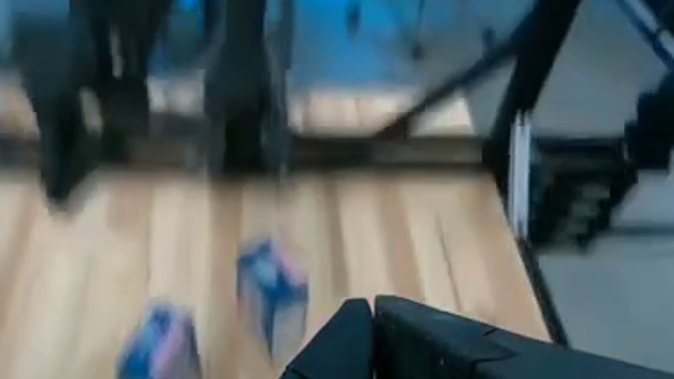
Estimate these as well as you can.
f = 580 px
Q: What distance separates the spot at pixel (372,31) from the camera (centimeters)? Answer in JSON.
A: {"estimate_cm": 255.4}
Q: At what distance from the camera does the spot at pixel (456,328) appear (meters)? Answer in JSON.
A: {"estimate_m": 0.082}
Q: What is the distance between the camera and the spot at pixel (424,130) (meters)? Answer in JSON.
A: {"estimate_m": 0.901}
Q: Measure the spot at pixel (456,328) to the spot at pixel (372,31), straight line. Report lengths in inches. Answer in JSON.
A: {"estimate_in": 101.4}
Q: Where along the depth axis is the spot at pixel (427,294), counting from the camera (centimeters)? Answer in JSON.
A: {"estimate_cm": 70.6}
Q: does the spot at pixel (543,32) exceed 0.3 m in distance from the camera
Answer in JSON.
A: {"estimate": true}
